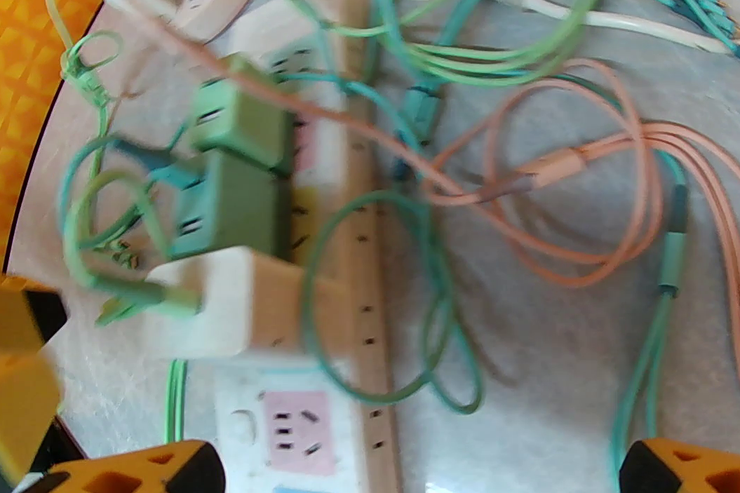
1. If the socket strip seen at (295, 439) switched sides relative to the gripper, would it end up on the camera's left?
No.
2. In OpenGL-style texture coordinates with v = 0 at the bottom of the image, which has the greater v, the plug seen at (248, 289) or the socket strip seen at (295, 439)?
The plug.
